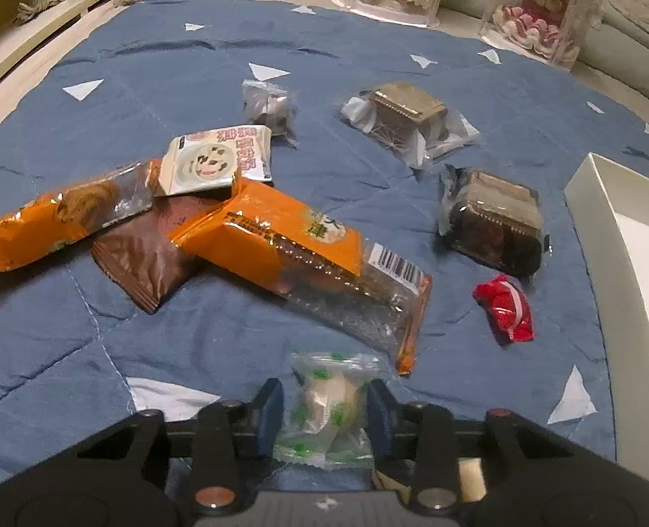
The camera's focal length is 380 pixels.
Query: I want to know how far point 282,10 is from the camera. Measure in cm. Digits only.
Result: 41.4
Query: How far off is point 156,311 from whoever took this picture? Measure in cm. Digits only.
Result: 16.8
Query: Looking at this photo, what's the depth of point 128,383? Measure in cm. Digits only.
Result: 14.4
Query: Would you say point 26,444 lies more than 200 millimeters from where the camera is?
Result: no
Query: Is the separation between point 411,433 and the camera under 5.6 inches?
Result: yes
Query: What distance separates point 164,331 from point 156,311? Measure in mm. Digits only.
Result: 12
